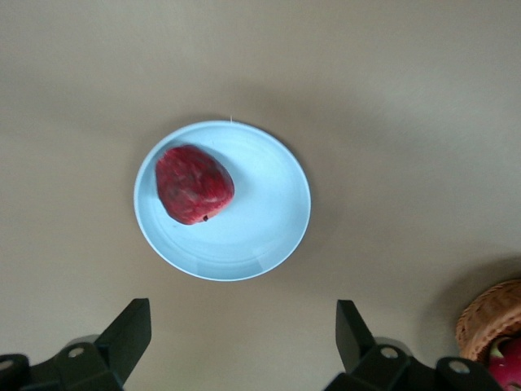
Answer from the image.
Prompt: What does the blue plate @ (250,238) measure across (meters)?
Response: 0.199 m

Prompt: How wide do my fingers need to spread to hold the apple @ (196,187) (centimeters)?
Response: 6.9 cm

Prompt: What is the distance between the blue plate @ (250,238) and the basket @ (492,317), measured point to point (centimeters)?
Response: 33.4 cm

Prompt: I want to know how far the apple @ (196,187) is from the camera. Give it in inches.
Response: 11.8 in

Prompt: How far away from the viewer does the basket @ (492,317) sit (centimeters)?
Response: 40.9 cm

